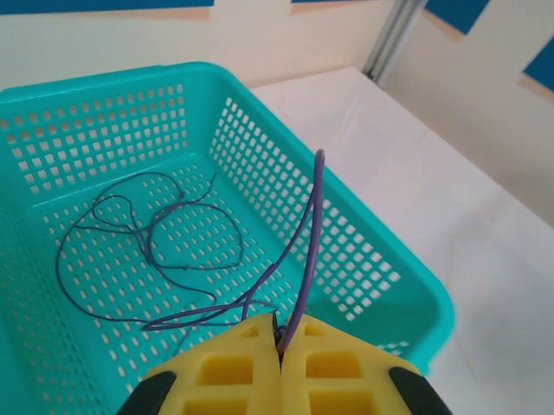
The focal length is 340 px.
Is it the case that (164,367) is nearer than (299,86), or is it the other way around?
(164,367)

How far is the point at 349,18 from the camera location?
1.866 feet

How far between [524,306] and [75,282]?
48.4 cm

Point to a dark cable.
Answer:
[317,226]

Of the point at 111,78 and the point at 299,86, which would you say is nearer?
the point at 111,78

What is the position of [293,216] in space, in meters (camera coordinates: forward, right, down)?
(0.338, 0.016, 0.010)

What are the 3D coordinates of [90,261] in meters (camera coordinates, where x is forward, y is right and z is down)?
(0.304, -0.168, 0.049)

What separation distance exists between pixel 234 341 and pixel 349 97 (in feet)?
1.912

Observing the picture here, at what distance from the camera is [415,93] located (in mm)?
676

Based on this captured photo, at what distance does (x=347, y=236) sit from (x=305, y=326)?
0.722 ft

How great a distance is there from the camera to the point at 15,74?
334mm

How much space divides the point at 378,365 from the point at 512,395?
0.370 meters

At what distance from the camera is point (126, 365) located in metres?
0.262

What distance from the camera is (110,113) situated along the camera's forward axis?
324 mm

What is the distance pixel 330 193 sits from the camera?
11.76 inches

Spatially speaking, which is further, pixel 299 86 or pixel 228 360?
pixel 299 86

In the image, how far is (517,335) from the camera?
0.373 metres

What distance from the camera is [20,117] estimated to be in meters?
0.277
